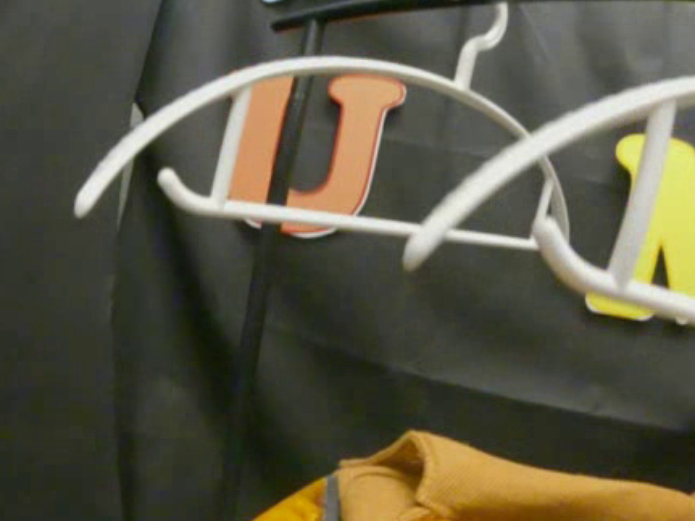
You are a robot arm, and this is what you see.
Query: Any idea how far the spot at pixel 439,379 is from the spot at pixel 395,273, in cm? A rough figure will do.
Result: About 18 centimetres apart.
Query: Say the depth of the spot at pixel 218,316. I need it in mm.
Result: Its depth is about 809 millimetres.
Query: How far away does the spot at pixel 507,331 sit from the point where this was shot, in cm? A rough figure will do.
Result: That's 65 centimetres.
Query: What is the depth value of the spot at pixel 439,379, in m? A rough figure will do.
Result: I'd say 0.69 metres.
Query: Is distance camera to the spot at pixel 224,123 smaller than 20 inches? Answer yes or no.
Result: No.
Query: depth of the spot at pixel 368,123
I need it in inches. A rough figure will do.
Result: Roughly 27 inches.
